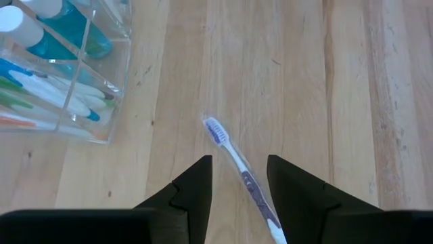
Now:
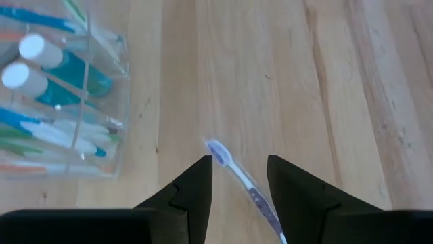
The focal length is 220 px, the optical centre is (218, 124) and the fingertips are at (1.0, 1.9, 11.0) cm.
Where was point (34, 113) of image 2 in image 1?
[26, 64]
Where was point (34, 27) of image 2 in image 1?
out of view
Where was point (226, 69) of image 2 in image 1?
[234, 47]
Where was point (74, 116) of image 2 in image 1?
[68, 74]
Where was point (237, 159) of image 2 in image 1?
[233, 141]
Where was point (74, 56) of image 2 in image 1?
[75, 10]
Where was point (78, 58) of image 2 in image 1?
[80, 13]
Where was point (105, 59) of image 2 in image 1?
[108, 19]
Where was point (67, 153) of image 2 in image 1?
[59, 112]
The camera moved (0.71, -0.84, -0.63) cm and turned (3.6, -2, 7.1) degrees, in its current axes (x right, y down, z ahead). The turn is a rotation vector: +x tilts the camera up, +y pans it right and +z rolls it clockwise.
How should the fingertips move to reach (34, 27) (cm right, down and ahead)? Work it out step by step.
Same point in image 1: out of view, so can't triangulate
Estimated depth ≈ 21.0 cm
Right of the camera ≈ -17.8 cm
Down from the camera ≈ -9.3 cm
From the fingertips = (right, down, depth) - fingertips = (-17.8, -9.3, 21.0) - (1.0, 1.9, 11.0) = (-18.8, -11.2, 10.0) cm
If I closed now, would that point be between the fingertips? no
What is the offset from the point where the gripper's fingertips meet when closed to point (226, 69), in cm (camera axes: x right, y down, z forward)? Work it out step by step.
Same point in image 1: (234, 47)
Lens distortion: small
With the camera's turn undone = (234, 47) rotated by (-3.6, 2, -7.1) degrees = (233, 60)
Parallax in y = 60 - 69 = -9 px, too small to triangulate
Estimated depth ≈ 26.9 cm
Right of the camera = (x - centre x) · depth / focal length = (226 - 218) · 26.9 / 220 = 1.0 cm
Down from the camera = (y - centre y) · depth / focal length = (69 - 124) · 26.9 / 220 = -6.7 cm
From the fingertips = (right, down, depth) - fingertips = (1.0, -6.7, 26.9) - (1.0, 1.9, 11.0) = (0.0, -8.6, 15.9) cm
If I closed now, would that point be between the fingertips? no
